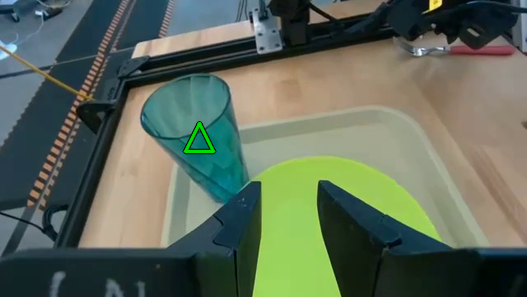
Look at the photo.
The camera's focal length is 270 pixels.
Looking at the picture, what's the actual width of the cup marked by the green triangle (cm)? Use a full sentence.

Side to side, the width of the cup marked by the green triangle is about 7.9 cm.

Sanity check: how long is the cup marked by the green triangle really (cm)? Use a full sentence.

The length of the cup marked by the green triangle is about 13.8 cm.

